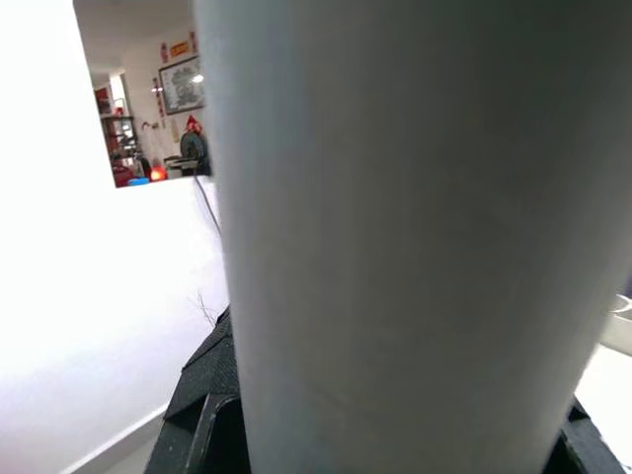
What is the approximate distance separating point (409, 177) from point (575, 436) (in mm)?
49

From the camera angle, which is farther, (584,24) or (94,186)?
(94,186)

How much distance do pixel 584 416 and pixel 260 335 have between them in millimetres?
54

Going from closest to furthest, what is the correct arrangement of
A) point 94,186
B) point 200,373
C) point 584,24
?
point 584,24 < point 200,373 < point 94,186

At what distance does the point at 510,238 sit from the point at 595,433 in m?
0.04

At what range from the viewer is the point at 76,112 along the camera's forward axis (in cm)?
104.6

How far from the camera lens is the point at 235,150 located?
2.07 inches

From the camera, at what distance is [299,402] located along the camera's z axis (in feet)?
0.19

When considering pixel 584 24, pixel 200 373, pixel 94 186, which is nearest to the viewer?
pixel 584 24

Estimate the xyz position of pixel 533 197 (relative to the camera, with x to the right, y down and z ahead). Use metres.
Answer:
(0.026, -0.004, 0.048)

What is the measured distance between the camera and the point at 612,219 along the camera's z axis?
0.05m

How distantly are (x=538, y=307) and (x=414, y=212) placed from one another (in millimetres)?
21

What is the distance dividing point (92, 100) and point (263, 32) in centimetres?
122.6

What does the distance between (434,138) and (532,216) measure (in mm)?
16

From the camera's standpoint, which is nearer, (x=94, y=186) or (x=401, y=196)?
(x=401, y=196)

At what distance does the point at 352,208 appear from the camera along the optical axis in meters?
0.05

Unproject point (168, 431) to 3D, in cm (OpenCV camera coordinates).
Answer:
(-2.5, 3.3, 6.6)

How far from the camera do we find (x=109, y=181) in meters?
1.13

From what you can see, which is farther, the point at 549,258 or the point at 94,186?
the point at 94,186

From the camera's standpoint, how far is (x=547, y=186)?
48 millimetres

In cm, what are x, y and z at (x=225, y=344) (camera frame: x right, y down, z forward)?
(-1.8, 2.1, 7.7)

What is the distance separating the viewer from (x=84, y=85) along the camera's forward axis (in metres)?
1.05

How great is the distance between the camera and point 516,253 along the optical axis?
0.163ft
